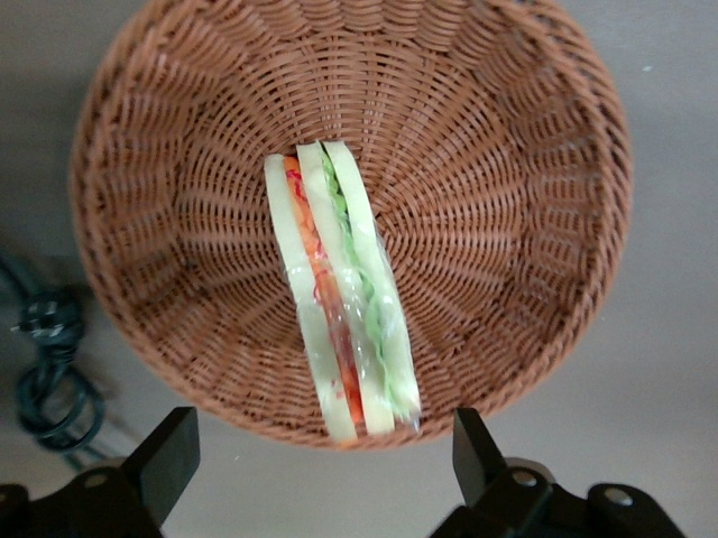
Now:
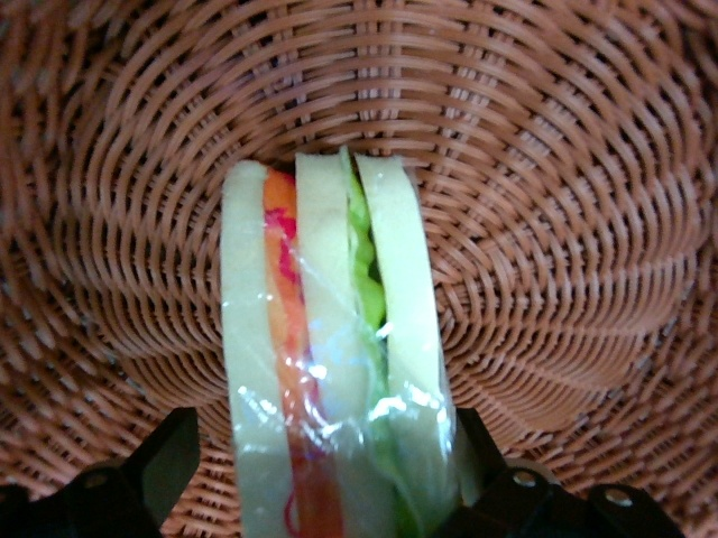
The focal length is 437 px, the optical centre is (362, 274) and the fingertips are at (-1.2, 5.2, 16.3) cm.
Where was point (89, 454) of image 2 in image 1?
[194, 342]
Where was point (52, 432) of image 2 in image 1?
[176, 325]
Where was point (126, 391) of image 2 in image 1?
[211, 309]
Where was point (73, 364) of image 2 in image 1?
[183, 288]
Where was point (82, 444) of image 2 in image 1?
[191, 335]
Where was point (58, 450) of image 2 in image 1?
[180, 335]
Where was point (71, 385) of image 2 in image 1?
[183, 300]
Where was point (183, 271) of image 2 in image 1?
[243, 223]
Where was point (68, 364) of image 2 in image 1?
[181, 288]
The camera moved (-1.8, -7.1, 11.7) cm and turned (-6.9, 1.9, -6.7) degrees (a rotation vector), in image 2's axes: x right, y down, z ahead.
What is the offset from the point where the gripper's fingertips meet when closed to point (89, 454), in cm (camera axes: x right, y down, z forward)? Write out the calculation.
Same point in image 1: (194, 342)
Lens distortion: small
Corrected for the turn = (194, 342) rotated by (6.9, -1.9, 6.7) degrees = (175, 269)
Shift in y = 269 - 454 = -185 px
Pixels from centre = 269 - 274 = -5 px
Depth = (focal length × move down - pixels from centre × move ahead) / shift = (437 × (-7.1) - (-5) × 11.7) / (-185) = (-3102.7 - (-58.5)) / (-185) = -3044.2 / (-185) = 16.5 cm
Right of the camera ≈ -10.5 cm
Down from the camera ≈ 6.8 cm
Offset = (right, down, depth) - fingertips = (-10.5, 6.8, 16.5) - (-1.2, 5.2, 16.3) = (-9.3, 1.6, 0.2) cm
Is that point where the fingertips would close? no
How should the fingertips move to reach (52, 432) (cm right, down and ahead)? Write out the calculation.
Same point in image 1: (176, 325)
Lens distortion: small
Corrected for the turn = (176, 325) rotated by (6.9, -1.9, 6.7) degrees = (158, 250)
Shift in y = 250 - 432 = -182 px
Pixels from centre = 250 - 274 = -24 px
Depth = (focal length × move down - pixels from centre × move ahead) / shift = (437 × (-7.1) - (-24) × 11.7) / (-182) = (-3102.7 - (-280.8)) / (-182) = -2821.9 / (-182) = 15.5 cm
Right of the camera = (x - centre x) × depth / focal length = (52 - 362) × 15.5 / 437 = -11.0 cm
Down from the camera = (y - centre y) × depth / focal length = (432 - 274) × 15.5 / 437 = 5.6 cm
Offset = (right, down, depth) - fingertips = (-11.0, 5.6, 15.5) - (-1.2, 5.2, 16.3) = (-9.8, 0.4, -0.8) cm
Is that point where the fingertips would close? no
